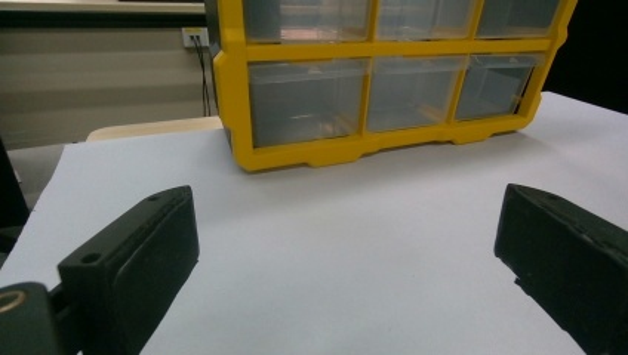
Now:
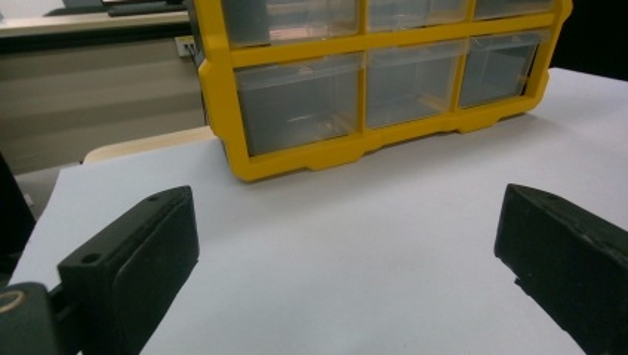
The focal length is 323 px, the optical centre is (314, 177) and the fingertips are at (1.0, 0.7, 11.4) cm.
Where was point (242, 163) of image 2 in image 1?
[246, 153]
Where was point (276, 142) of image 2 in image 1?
[279, 137]
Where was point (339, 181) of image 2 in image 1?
[337, 179]
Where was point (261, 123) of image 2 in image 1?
[267, 117]
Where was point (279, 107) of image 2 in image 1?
[285, 103]
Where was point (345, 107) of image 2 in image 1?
[348, 109]
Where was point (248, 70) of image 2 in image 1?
[261, 65]
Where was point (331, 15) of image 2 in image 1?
[341, 21]
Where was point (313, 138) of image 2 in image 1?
[314, 136]
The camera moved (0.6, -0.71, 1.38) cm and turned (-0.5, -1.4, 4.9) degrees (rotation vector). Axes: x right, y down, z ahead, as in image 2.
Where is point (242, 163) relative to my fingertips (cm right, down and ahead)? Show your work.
Match in image 1: (246, 153)
Lens distortion: small
Without the rotation = (246, 153) rotated by (0.5, 1.4, -4.9) degrees = (252, 156)
Disparity in x = 252 - 242 = 10 px
Pixels from centre = 252 - 314 = -62 px
Depth = (focal length × move right - pixels from centre × move ahead) / disparity = (323 × 0.6 - (-62) × 1.38) / 10 = (193.8 - (-85.56)) / 10 = 279.36 / 10 = 27.9 cm
Right of the camera = (x - centre x) × depth / focal length = (242 - 314) × 27.9 / 323 = -6.2 cm
Down from the camera = (y - centre y) × depth / focal length = (163 - 177) × 27.9 / 323 = -1.2 cm
Offset = (right, down, depth) - fingertips = (-6.2, -1.2, 27.9) - (1.0, 0.7, 11.4) = (-7.2, -1.9, 16.5) cm
Between the fingers? no
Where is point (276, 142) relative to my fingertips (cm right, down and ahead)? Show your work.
Match in image 1: (279, 137)
Lens distortion: small
Without the rotation = (279, 137) rotated by (0.5, 1.4, -4.9) degrees = (284, 137)
Disparity in x = 284 - 276 = 8 px, too small to triangulate
Estimated depth ≈ 30.2 cm
Right of the camera = (x - centre x) × depth / focal length = (276 - 314) × 30.2 / 323 = -3.6 cm
Down from the camera = (y - centre y) × depth / focal length = (142 - 177) × 30.2 / 323 = -3.3 cm
Offset = (right, down, depth) - fingertips = (-3.6, -3.3, 30.2) - (1.0, 0.7, 11.4) = (-4.6, -4.0, 18.8) cm
Between the fingers? no
